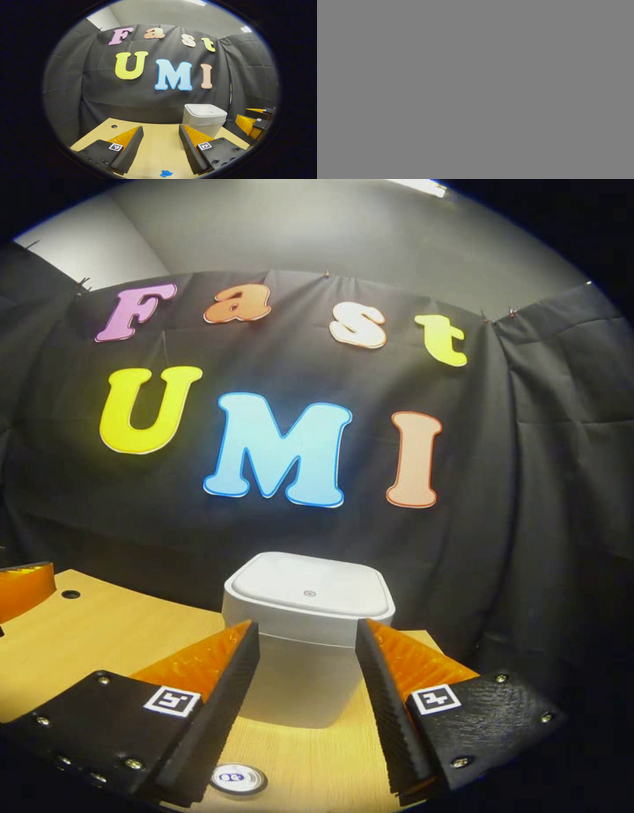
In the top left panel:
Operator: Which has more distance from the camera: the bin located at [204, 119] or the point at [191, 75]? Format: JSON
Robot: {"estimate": "point at [191, 75]"}
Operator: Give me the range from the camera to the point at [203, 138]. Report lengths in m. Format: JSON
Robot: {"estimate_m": 0.082}
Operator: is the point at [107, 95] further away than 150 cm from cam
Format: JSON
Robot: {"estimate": false}
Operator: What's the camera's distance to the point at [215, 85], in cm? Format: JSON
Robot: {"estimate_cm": 72.6}
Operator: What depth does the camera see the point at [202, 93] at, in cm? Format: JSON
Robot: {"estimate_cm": 72.5}
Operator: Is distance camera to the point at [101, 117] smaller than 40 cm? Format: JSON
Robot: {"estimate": false}
